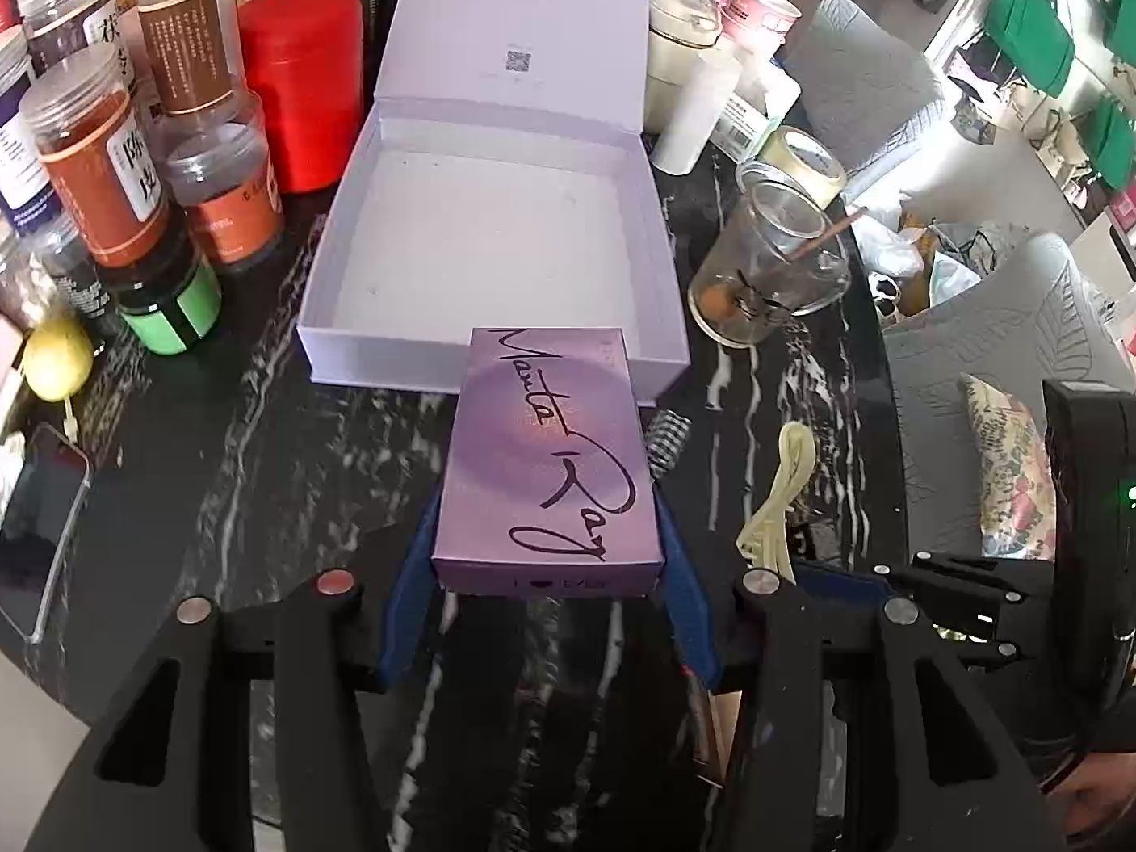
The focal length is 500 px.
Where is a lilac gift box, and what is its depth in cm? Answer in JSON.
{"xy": [547, 490], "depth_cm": 11.2}
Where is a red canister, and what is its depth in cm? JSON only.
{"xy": [300, 35], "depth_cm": 23.9}
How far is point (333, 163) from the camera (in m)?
0.346
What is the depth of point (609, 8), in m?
0.365
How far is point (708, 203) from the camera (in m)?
0.453
